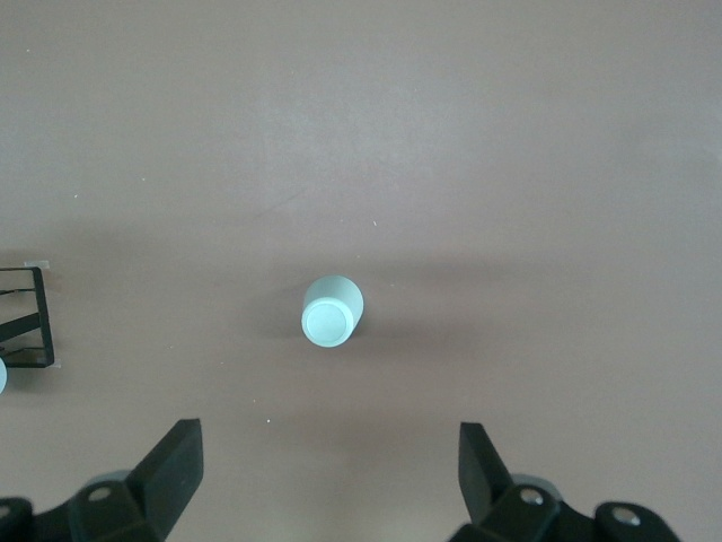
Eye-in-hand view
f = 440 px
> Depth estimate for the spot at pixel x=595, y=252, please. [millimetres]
~535 millimetres.
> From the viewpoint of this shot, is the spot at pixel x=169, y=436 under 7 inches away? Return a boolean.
True
